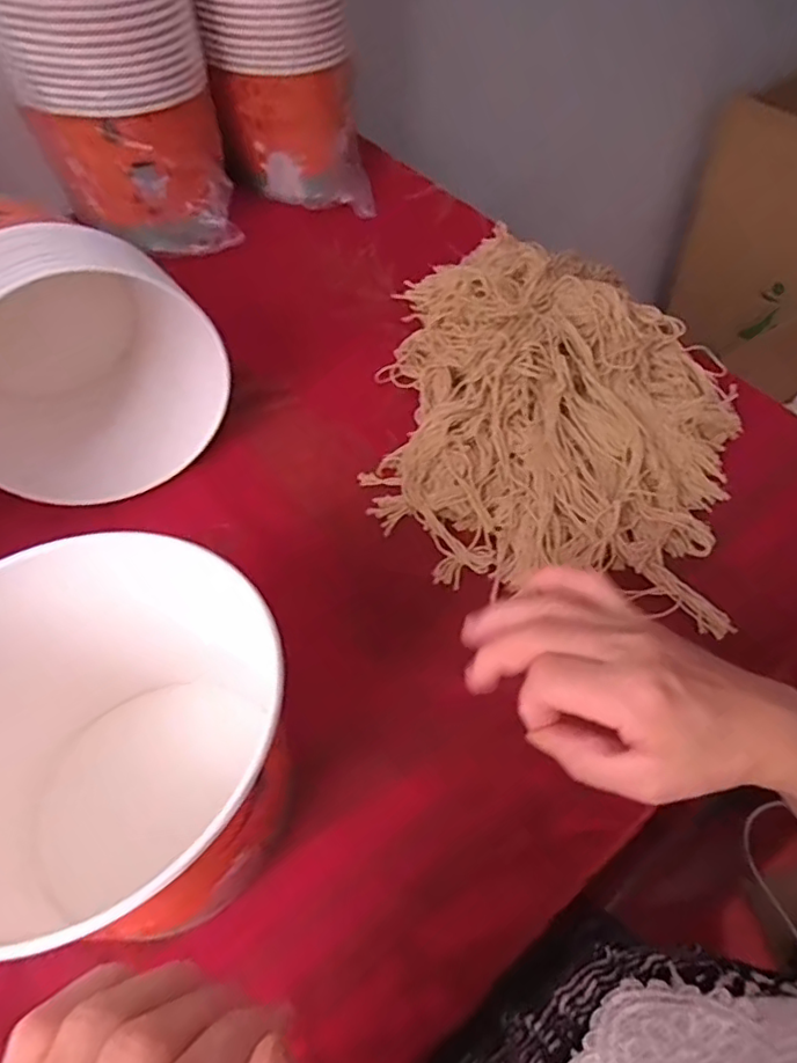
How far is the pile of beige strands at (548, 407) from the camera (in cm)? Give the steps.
Edge pixels: (501, 225), (501, 586)
Real size: about 27.5 cm
Size in the image = 586 - 225 = 361 px
Focal length: about 660 px
Distance from the camera = focal length * real size / size in the image = 660 * 27.5 / 361 = 50.3 cm
